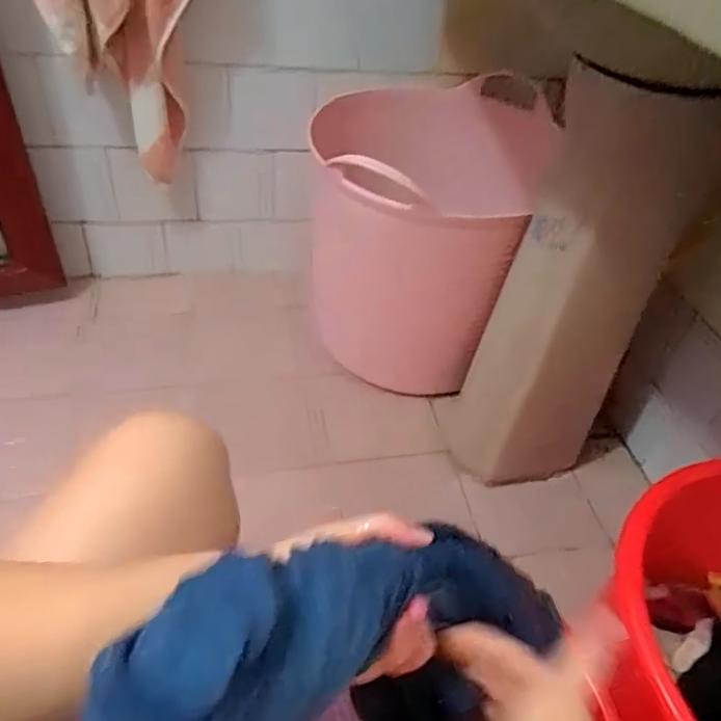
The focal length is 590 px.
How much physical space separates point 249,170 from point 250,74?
18.6 cm

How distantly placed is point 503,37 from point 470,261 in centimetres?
44.2

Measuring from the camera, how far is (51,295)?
110.2cm

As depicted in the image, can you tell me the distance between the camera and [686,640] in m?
0.636

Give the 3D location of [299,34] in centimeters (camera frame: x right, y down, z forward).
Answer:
(-11.1, -59.5, 108.4)

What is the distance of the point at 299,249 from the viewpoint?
120.2 cm

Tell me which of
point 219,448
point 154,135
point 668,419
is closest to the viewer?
point 219,448

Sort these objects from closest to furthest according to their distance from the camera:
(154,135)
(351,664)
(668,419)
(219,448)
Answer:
(351,664)
(219,448)
(668,419)
(154,135)

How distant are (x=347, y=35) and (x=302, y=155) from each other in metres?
0.251

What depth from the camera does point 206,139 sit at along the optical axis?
3.360ft

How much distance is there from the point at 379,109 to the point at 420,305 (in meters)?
0.352

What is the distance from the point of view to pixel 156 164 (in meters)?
1.042

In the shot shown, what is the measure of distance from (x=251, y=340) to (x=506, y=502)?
55.6cm

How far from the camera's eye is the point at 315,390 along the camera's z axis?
1096 millimetres

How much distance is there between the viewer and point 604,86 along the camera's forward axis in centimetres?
69.0

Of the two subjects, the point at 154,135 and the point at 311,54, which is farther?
the point at 311,54

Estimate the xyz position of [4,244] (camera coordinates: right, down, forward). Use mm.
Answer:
(-610, -198, 1016)

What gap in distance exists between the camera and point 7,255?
1031mm

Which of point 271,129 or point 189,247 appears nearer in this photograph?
point 271,129

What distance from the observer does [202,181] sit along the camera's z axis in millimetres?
1086

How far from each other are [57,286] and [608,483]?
1027mm

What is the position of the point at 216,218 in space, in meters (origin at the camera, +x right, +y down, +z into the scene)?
(-0.276, -0.272, 1.140)
